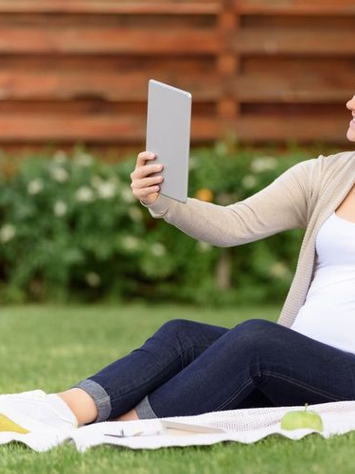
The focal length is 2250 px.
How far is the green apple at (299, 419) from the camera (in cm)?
530.9
